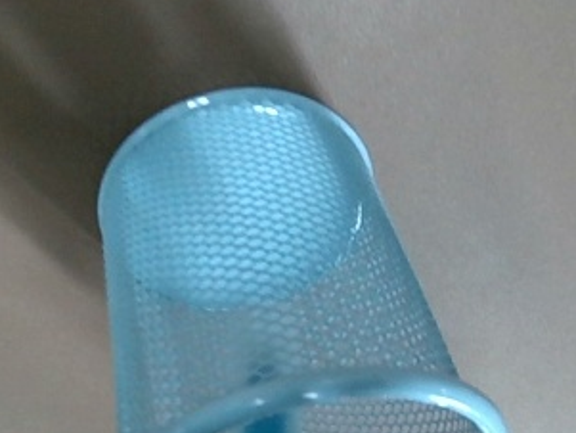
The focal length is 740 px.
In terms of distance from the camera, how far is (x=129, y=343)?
153 mm

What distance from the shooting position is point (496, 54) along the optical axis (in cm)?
20.1

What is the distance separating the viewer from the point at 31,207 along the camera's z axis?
0.204 m

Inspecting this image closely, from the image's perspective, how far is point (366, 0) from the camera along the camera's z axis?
0.184 m

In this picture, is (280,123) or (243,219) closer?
(243,219)

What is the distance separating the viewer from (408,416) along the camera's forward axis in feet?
0.607

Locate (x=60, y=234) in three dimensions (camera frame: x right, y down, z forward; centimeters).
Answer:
(-6.4, 0.5, 21.2)

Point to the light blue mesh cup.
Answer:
(261, 297)

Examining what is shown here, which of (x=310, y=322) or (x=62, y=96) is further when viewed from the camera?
(x=62, y=96)

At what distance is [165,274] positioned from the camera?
0.157m

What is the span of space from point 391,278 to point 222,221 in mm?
38

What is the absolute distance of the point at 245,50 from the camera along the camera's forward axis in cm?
18.6

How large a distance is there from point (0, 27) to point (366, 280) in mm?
100

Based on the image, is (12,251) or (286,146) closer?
(286,146)

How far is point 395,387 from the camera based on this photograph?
0.408 ft

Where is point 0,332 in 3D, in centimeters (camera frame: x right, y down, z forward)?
(-8.9, 3.6, 23.2)
